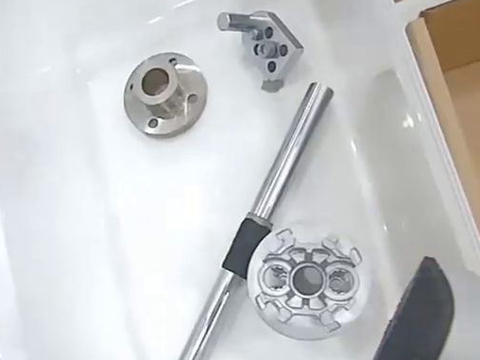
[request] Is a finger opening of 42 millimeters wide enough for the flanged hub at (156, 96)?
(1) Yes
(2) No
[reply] 2
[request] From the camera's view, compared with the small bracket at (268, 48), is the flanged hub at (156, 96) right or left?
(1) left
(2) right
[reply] 1
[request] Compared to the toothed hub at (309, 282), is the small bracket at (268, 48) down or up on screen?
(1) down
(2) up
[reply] 2
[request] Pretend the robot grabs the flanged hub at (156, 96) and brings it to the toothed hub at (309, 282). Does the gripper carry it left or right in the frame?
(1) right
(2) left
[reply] 1
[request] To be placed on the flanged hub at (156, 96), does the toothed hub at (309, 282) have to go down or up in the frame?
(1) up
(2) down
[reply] 1
